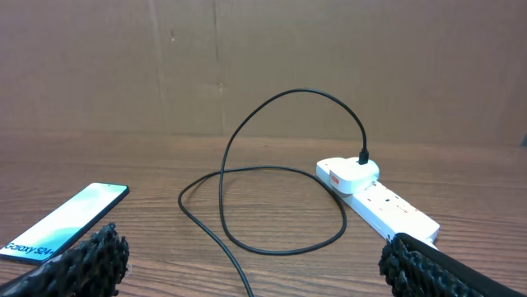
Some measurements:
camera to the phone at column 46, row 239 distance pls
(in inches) approximately 13.3 inches
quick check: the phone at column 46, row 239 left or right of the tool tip left
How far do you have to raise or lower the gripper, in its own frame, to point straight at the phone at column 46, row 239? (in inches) 6.9 inches down
